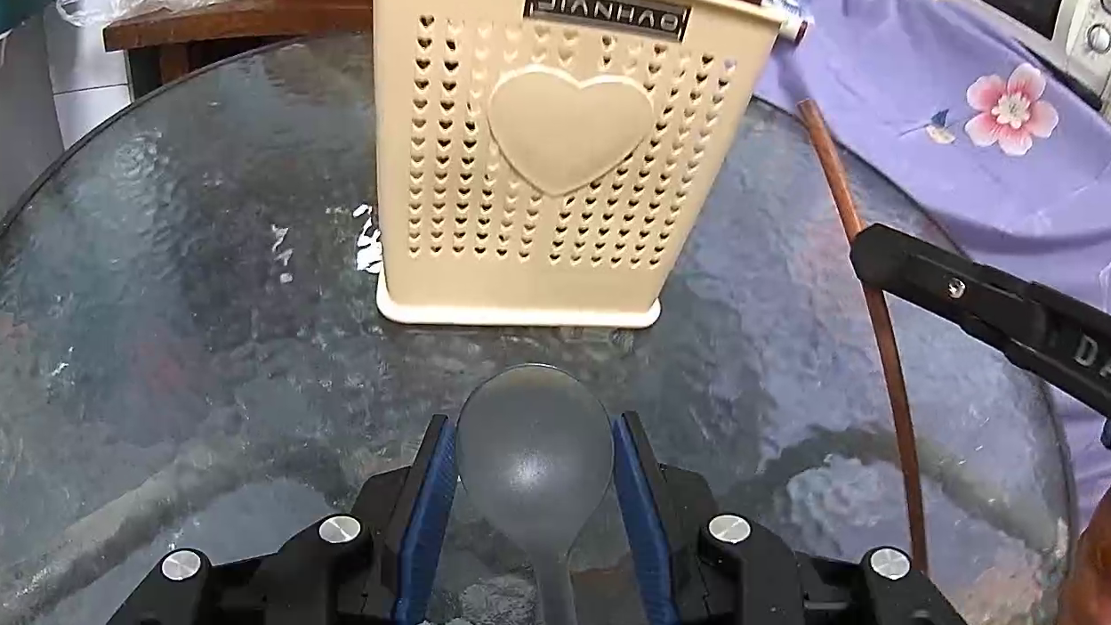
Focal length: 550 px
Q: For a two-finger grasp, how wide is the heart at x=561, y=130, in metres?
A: Around 0.051 m
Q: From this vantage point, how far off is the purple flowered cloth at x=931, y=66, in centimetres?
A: Around 68.7 cm
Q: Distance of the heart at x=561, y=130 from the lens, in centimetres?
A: Around 18.2 cm
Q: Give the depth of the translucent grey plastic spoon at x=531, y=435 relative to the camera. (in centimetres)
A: Around 12.5 cm
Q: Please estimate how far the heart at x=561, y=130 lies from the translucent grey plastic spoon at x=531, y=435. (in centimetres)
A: Around 10.6 cm
